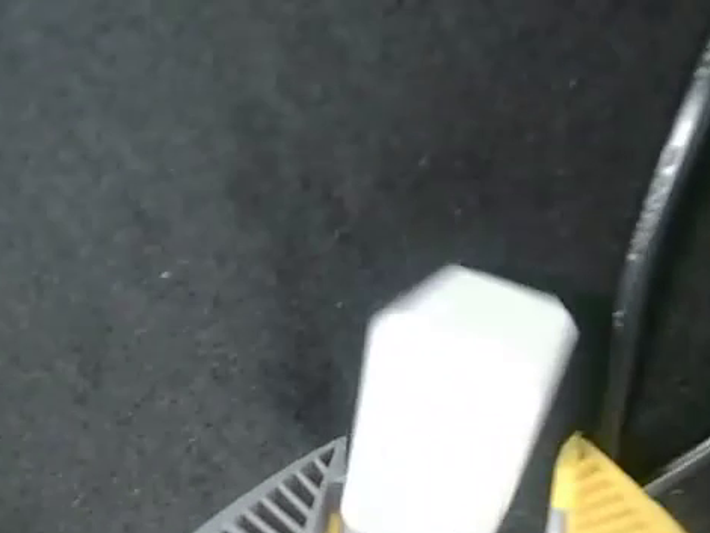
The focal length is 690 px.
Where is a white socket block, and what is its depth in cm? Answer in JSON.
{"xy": [469, 354], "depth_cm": 8.5}
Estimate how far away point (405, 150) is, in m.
0.098
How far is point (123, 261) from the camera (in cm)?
10.8
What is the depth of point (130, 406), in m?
0.114
